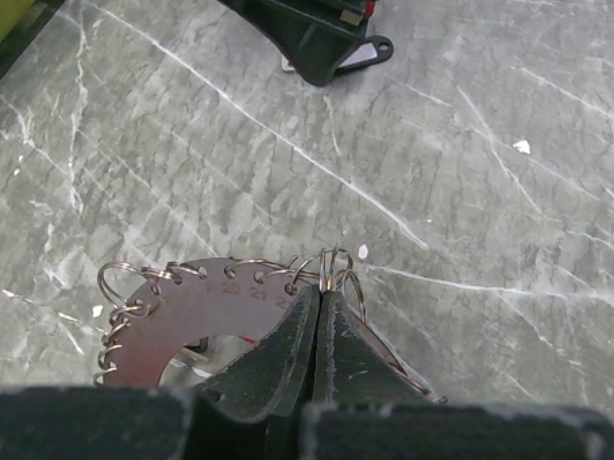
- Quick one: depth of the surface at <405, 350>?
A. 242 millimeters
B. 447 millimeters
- A. 242 millimeters
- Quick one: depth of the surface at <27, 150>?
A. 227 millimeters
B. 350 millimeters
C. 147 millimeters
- B. 350 millimeters
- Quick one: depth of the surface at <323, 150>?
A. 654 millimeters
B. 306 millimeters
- B. 306 millimeters
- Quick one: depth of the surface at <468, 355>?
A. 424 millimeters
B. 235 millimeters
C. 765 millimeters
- B. 235 millimeters
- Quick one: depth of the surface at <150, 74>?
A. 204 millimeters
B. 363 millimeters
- B. 363 millimeters
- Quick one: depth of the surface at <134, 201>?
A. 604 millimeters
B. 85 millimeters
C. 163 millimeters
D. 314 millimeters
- D. 314 millimeters
